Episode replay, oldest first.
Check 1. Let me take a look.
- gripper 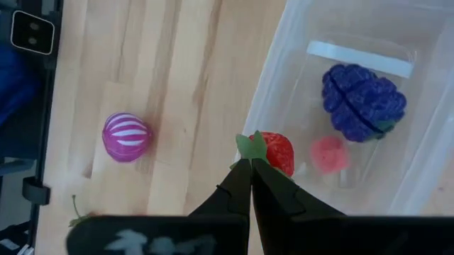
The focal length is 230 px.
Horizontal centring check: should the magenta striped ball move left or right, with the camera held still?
right
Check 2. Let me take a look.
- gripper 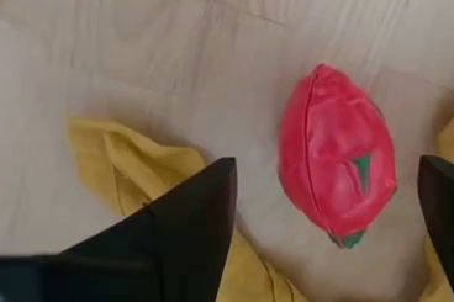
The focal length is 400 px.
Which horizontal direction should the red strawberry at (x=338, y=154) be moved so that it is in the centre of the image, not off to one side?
left
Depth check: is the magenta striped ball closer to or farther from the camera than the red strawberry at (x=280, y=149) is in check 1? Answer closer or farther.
farther
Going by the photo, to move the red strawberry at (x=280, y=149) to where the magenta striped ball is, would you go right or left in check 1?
left
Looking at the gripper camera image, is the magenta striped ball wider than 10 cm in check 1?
No.
